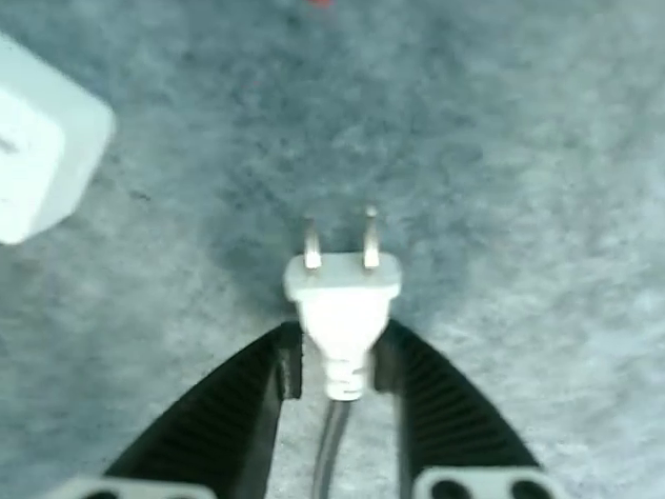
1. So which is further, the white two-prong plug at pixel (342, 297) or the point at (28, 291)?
point at (28, 291)
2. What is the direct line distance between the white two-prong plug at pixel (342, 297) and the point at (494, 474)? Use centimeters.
4.2
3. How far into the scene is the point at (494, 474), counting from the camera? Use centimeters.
7.7
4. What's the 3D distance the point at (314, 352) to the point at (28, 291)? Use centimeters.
7.3
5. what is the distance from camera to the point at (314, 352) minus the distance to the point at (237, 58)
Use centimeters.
2.8
